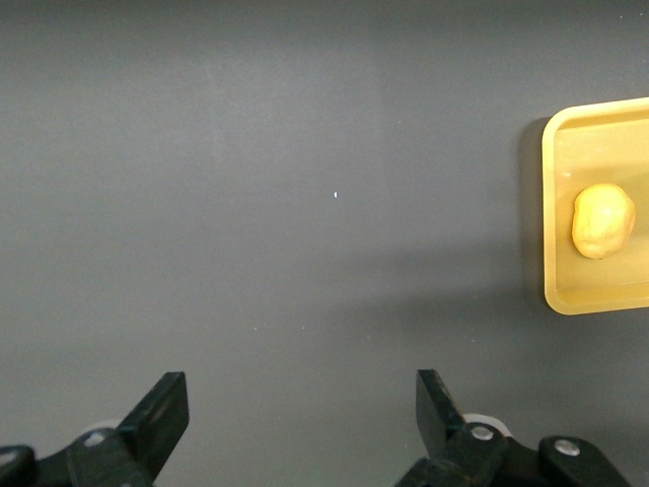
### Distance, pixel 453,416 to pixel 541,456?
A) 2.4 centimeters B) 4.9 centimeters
A)

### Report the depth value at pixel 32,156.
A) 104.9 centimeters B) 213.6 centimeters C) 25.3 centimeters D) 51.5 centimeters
D)

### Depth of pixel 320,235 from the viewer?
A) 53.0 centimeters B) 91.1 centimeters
A)

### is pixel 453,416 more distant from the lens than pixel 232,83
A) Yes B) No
B)

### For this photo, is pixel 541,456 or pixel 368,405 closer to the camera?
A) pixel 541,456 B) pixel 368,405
A)

